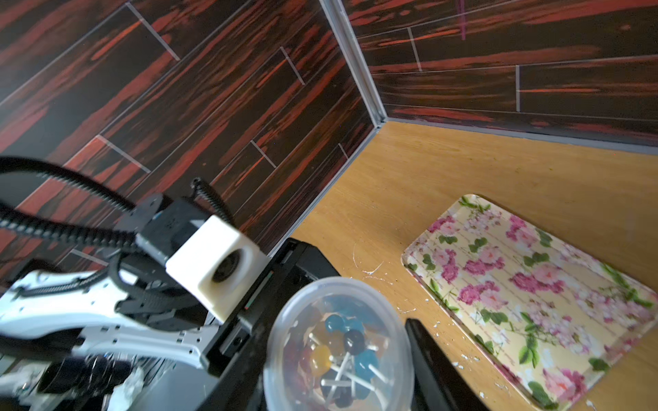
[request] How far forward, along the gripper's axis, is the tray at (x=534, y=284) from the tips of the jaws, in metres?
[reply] 0.22 m
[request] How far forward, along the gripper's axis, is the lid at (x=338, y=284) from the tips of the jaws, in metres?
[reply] 0.01 m
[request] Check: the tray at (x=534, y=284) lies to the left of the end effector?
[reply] no
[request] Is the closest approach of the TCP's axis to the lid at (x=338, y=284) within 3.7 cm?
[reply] yes
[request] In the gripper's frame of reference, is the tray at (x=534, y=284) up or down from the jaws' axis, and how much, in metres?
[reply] down 0.19 m
